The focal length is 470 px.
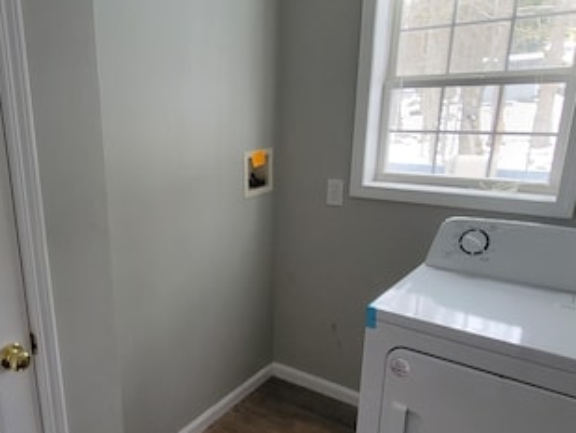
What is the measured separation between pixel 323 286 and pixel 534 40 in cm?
131

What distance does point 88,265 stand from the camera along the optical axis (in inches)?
47.9

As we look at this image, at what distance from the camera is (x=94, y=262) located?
123cm

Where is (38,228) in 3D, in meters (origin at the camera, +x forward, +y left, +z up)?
(1.04, 0.62, -0.03)

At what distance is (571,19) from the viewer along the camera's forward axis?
6.46 feet

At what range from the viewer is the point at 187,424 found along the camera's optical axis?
6.87ft

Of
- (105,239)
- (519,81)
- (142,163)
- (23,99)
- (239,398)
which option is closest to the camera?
(23,99)

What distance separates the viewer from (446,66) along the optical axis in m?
2.18

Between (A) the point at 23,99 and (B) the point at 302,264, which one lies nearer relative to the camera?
(A) the point at 23,99

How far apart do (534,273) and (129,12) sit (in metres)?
1.61

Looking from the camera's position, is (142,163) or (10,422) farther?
(142,163)

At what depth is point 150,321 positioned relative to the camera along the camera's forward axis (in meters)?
1.81

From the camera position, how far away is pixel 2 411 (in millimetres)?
1029

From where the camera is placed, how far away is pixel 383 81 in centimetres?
227

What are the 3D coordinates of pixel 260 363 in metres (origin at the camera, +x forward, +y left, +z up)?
(2.61, 0.19, -0.82)

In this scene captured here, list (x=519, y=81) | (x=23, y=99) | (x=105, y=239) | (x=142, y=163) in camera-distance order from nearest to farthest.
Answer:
(x=23, y=99) < (x=105, y=239) < (x=142, y=163) < (x=519, y=81)

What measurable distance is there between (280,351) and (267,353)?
0.25 feet

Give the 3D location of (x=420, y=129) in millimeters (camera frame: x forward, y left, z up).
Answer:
(2271, -532, 372)

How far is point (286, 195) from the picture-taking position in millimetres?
2500

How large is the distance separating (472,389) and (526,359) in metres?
0.16

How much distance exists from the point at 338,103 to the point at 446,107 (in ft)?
1.44

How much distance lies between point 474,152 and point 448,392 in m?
1.12

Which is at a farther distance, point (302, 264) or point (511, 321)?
point (302, 264)
